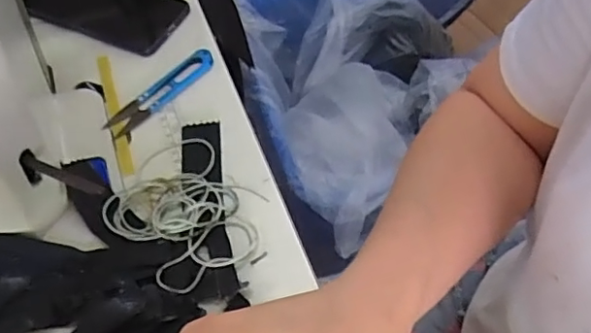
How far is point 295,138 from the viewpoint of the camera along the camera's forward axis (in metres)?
0.695

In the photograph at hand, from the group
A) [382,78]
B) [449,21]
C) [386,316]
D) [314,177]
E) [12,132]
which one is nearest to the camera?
[386,316]

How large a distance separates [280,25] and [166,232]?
1.969 ft

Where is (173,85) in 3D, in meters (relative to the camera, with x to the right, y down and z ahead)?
(-0.112, -0.074, 0.525)

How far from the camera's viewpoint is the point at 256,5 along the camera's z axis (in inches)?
36.42

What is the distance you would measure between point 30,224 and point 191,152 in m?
0.134

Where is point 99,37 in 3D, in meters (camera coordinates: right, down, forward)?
(-0.201, -0.132, 0.588)

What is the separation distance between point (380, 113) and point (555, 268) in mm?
438

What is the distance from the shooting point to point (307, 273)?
414mm

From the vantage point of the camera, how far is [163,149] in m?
0.487

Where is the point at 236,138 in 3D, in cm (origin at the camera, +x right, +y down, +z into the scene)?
(-5.0, -2.4, 49.2)

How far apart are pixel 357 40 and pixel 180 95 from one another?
0.431 metres

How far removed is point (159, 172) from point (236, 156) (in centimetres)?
6.3

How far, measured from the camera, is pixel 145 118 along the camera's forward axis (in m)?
0.511

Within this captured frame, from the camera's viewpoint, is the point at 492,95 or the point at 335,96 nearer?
the point at 492,95

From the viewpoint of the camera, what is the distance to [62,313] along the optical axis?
1.296ft

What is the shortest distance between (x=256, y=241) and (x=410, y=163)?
0.437 feet

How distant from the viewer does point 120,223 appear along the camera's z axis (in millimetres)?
439

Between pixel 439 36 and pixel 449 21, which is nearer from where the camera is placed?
pixel 439 36

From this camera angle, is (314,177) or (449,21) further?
(449,21)

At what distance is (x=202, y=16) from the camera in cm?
58.3

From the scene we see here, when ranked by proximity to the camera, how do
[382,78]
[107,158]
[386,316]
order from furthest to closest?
[382,78] > [107,158] > [386,316]

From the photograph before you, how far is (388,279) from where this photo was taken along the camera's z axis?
245 millimetres
